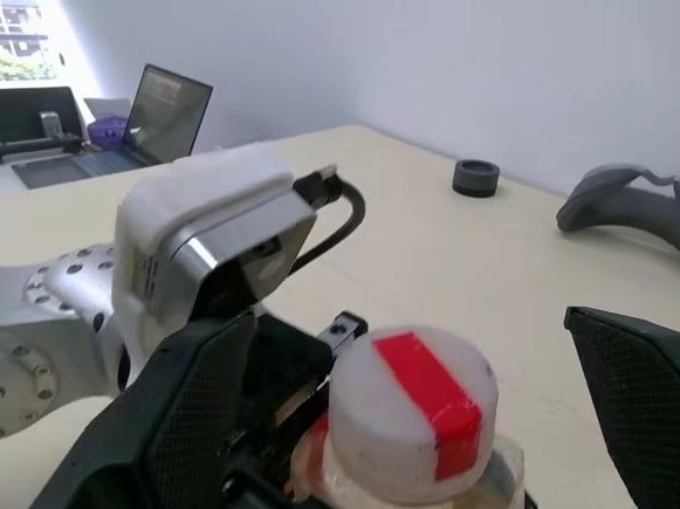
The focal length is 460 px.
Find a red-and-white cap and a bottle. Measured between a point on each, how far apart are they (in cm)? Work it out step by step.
Red-and-white cap: at (413, 391), depth ≈ 10.1 cm
Bottle: at (406, 455), depth ≈ 9.3 cm
Gap in the image plane ≈ 1.1 cm
Depth gap = 10.1 - 9.3 = 0.8 cm
Distance = √(gap in the image plane² + depth gap²) = √(1.1² + 0.8²) = 1.4 cm
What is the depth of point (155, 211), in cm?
10.8
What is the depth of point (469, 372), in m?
0.105
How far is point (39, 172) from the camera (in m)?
0.886
